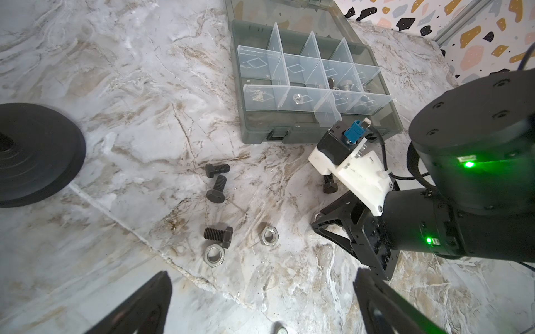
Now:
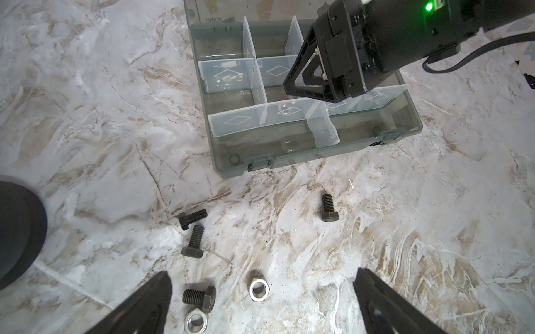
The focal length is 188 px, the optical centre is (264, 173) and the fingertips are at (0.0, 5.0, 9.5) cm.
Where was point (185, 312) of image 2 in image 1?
[204, 248]
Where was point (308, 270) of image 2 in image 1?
[309, 229]
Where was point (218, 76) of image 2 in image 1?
[250, 62]
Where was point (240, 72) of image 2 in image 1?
[267, 63]
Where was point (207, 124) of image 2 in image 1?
[240, 94]
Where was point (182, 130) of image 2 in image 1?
[212, 100]
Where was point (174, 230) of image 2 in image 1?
[199, 178]
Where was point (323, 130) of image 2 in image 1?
[328, 119]
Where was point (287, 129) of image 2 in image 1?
[298, 117]
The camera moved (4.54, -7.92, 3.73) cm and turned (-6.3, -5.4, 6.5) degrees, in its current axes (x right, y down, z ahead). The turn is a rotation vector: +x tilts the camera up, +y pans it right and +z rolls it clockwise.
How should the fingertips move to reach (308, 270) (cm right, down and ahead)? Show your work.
Match in image 1: (309, 229)
Lens distortion: small
Without the rotation = (309, 229) rotated by (6.3, 5.4, -6.5) degrees = (332, 202)
Parallax in y = 202 - 270 = -68 px
Pixels from centre = 202 - 173 = 29 px
Depth = (focal length * move down - pixels from centre * move ahead) / parallax = (188 * (-7.92) - 29 * 3.73) / (-68) = (-1488.96 - 108.17) / (-68) = -1597.13 / (-68) = 23.5 cm
Right of the camera: about 5.5 cm
Down from the camera: about 11.3 cm
Offset = (right, down, depth) - fingertips = (5.5, 11.3, 23.5) - (0.0, 5.0, 9.5) = (5.5, 6.3, 14.0) cm
Would closing now pinch that exact spot? no
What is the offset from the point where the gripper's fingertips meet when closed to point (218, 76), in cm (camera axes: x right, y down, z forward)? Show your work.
Match in image 1: (250, 62)
Lens distortion: small, but non-square pixels can throw off triangulation
Depth: about 25.4 cm
Right of the camera: about -6.1 cm
Down from the camera: about -12.3 cm
Offset = (right, down, depth) - fingertips = (-6.1, -12.3, 25.4) - (0.0, 5.0, 9.5) = (-6.1, -17.3, 15.9) cm
Would closing now pinch that exact spot? no
